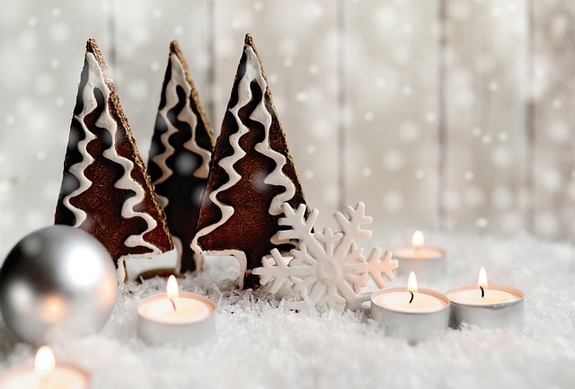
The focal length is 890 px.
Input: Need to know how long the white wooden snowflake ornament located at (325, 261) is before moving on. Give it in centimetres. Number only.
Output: 7.2
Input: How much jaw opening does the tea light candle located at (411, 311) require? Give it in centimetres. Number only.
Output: 3.7
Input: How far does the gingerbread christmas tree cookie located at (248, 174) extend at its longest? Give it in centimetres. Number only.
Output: 13.0
